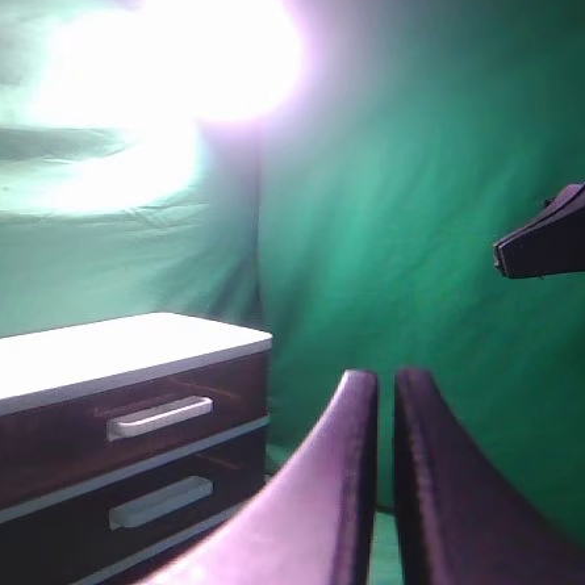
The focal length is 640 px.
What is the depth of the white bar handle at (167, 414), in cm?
63.4
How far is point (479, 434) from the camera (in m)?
0.85
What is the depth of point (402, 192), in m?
0.88
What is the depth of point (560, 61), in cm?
74.5
